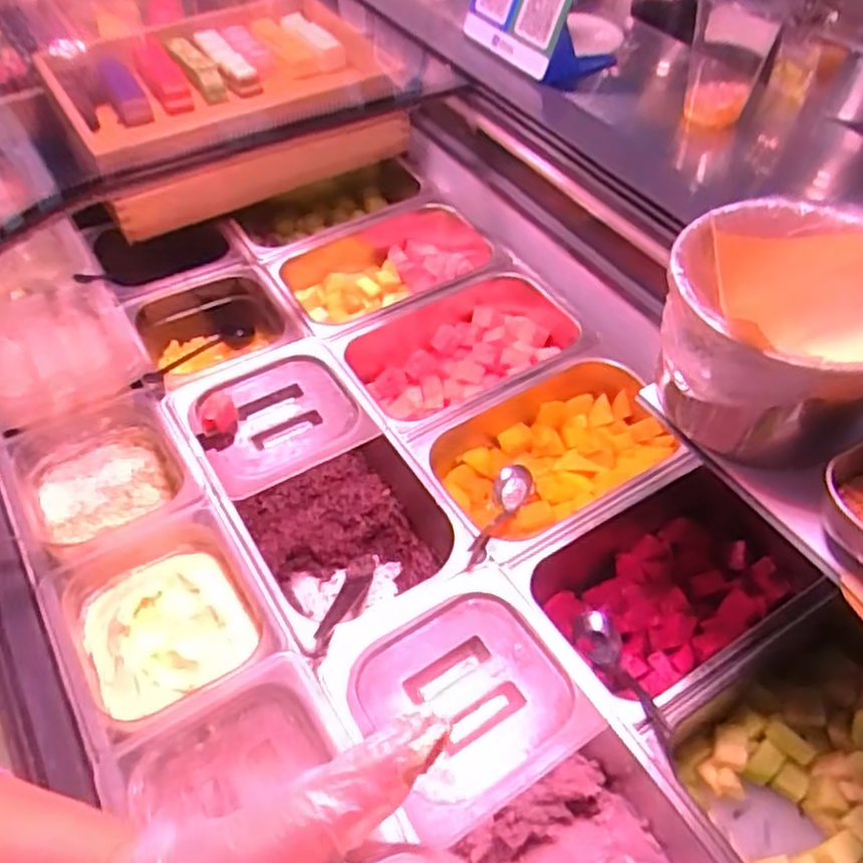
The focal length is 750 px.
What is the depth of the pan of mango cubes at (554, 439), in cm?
75.0
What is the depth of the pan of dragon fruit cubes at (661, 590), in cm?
65.5
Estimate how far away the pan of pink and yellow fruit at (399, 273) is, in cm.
92.4
